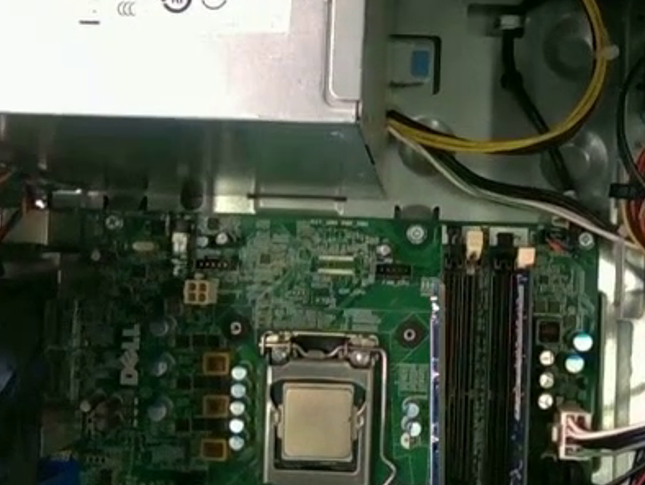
1. Please tell me the depth of the spot at pixel [364, 420] as seen from the camera. I need it in centimeters. Round it. Just the number.
27
2. Q: distance between the spot at pixel [182, 436] and the spot at pixel [40, 330], in centimeters? Round it. Just the number.
8
3. What's the camera depth reading for the spot at pixel [105, 335], in centimeters? Round it. Just the number.
29
4. Could you estimate how far the spot at pixel [143, 430] is from the camera, in centimeters? Round it. Just the number.
29
5. Which is farther out, the spot at pixel [40, 330] or the spot at pixel [182, 436]?
spot at pixel [182, 436]
6. please estimate depth for the spot at pixel [284, 349]
I need it in centimeters. Round it. Just the number.
28
7. How far away does the spot at pixel [487, 377] sit from the point where this was shot, in centimeters? Round it. Just the number.
26
8. The spot at pixel [143, 430] is how far from the spot at pixel [284, 349], in centimeters? Round it. Just the number.
7
